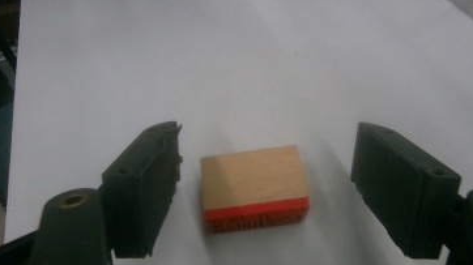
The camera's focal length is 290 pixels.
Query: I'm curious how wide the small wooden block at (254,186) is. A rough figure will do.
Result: 36 mm
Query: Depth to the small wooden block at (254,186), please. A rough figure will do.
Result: 99 mm
